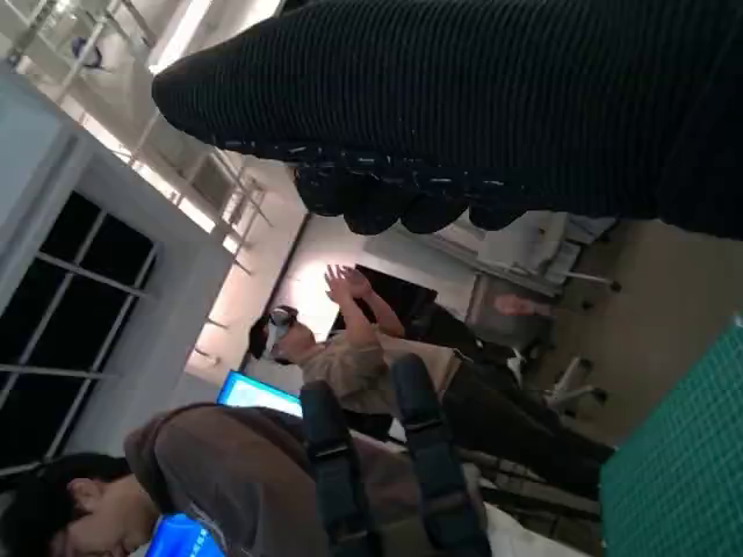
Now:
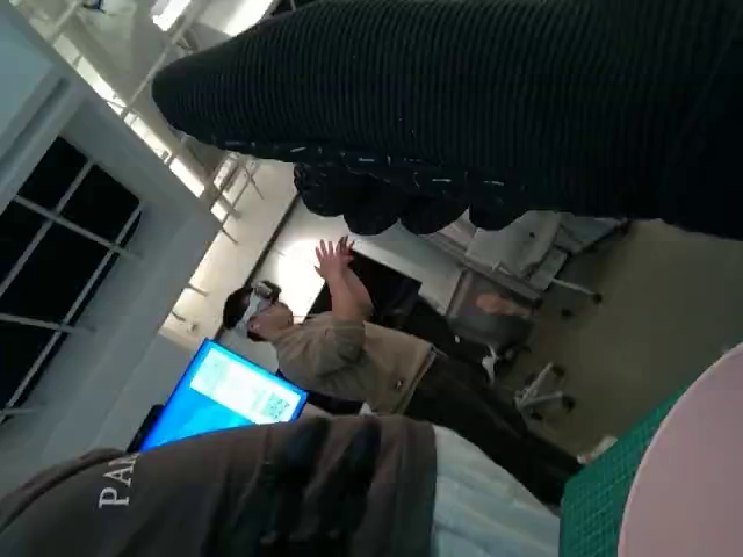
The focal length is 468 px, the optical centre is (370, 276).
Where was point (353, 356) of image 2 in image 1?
[375, 375]
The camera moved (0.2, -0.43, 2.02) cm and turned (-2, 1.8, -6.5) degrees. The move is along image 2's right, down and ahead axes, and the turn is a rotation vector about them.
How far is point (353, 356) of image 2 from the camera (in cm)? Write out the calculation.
Match in image 1: (375, 375)
Lens distortion: small
Corrected for the turn = (375, 375) rotated by (2, -1.8, 6.5) degrees = (350, 357)
Shift in x = 350 - 353 = -3 px, too small to triangulate
Depth ≈ 133.1 cm
